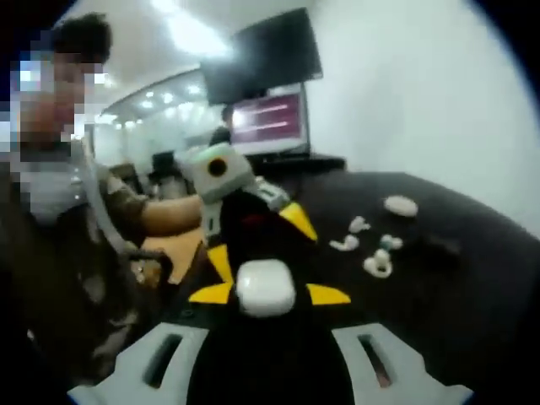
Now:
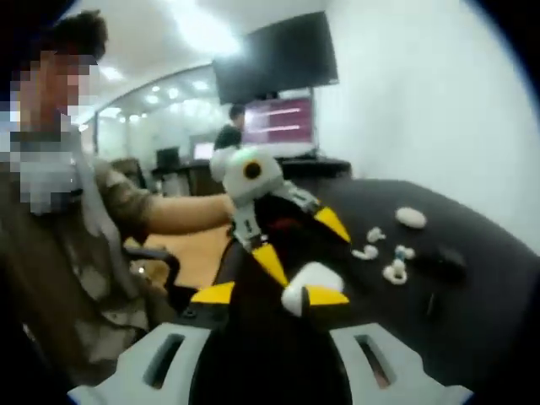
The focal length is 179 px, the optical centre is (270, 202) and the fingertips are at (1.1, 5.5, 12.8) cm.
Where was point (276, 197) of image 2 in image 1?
[247, 193]
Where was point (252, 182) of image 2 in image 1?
[218, 180]
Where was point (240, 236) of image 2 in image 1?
[203, 235]
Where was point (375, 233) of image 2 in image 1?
[359, 223]
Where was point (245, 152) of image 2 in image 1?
[211, 149]
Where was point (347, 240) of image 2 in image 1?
[310, 236]
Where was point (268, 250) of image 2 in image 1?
[222, 248]
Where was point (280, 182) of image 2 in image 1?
[250, 178]
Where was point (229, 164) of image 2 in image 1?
[194, 162]
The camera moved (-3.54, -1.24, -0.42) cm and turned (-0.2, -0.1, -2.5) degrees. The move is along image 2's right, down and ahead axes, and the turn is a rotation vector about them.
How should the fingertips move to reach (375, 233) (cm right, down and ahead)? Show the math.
Same point in image 1: (359, 223)
Lens distortion: too large to triangulate
Depth by eye ≈ 22.4 cm
Right of the camera ≈ 15.3 cm
Down from the camera ≈ 4.4 cm
Offset = (right, down, depth) − fingertips = (15.3, 4.4, 22.4) − (1.1, 5.5, 12.8) = (14.2, -1.1, 9.6) cm
Would the fingertips close on that exact spot? no
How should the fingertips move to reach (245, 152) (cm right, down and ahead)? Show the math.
Same point in image 1: (211, 149)
Lens distortion: too large to triangulate
Depth by eye ≈ 22.1 cm
Right of the camera ≈ -3.2 cm
Down from the camera ≈ -6.5 cm
Offset = (right, down, depth) − fingertips = (-3.2, -6.5, 22.1) − (1.1, 5.5, 12.8) = (-4.3, -12.0, 9.3) cm
Would the fingertips close on that exact spot? no
